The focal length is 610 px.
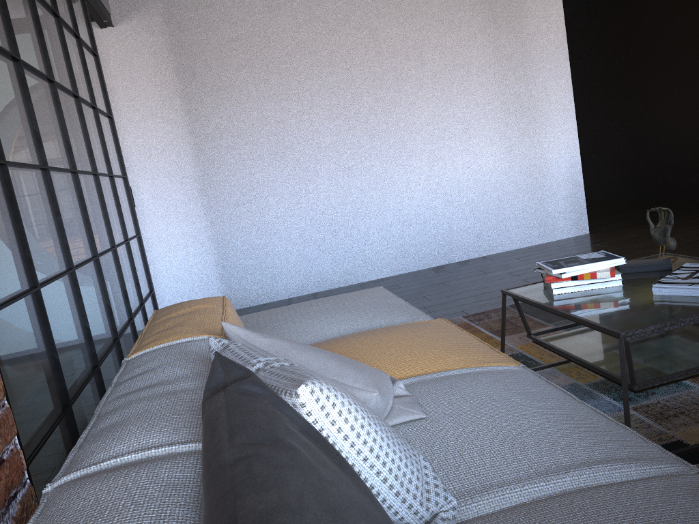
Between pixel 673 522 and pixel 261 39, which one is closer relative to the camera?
pixel 673 522

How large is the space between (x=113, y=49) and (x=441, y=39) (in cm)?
267

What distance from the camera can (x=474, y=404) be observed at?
4.54 feet

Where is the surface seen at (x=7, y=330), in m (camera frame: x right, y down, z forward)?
(-0.87, 0.17, 1.55)

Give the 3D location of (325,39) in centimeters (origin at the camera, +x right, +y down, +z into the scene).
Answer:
(-20, -186, 497)

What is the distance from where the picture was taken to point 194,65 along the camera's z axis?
4.80 metres

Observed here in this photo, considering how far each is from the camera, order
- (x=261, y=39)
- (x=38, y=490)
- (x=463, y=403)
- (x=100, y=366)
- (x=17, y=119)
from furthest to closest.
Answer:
(x=261, y=39) > (x=100, y=366) > (x=17, y=119) > (x=38, y=490) > (x=463, y=403)

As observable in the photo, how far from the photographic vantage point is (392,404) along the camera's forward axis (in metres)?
1.39

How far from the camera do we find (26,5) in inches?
93.5

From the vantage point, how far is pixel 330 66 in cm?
501

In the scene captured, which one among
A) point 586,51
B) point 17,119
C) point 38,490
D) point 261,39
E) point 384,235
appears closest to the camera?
point 38,490

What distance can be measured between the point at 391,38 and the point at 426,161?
106cm

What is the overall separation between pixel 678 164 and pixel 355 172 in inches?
146

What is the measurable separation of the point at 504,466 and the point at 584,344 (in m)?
1.30

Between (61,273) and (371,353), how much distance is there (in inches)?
43.4

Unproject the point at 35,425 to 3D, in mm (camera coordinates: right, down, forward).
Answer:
(-827, 420, 1593)

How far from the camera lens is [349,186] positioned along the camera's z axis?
203 inches

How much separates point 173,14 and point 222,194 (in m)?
1.43

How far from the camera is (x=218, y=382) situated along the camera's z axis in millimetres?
872

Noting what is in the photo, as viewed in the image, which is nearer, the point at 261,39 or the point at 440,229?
the point at 261,39

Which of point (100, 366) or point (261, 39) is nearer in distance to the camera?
point (100, 366)

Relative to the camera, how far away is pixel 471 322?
3.47 meters

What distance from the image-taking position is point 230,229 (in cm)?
501
